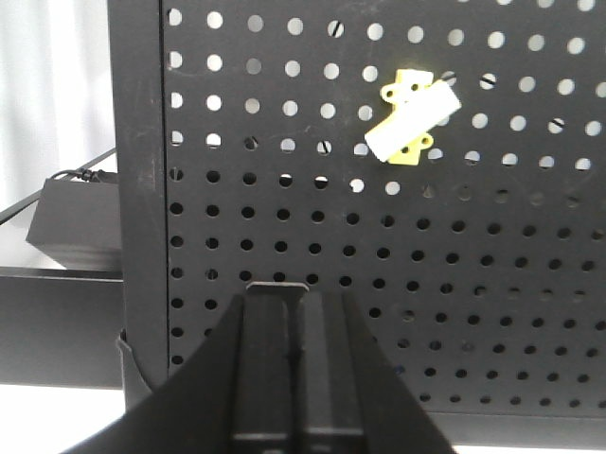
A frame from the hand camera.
> Depth estimate for the surface at column 424, row 360, please.
23cm
> Compare the depth of the black box at column 70, row 221 and the white bar at column 411, row 122. Which is farther?
The black box
> Report the depth value at the surface at column 103, row 257.
26cm
> What's the 3D distance the surface at column 424, row 360 to the surface at column 567, row 283?
7cm
> nearer the camera? the surface at column 192, row 336 or the surface at column 485, row 141
The surface at column 485, row 141
> Is the surface at column 50, row 271 in front of the surface at column 582, row 294, as seen from the camera?
Nope
> What distance is the surface at column 567, row 283 from the camera at?
21cm
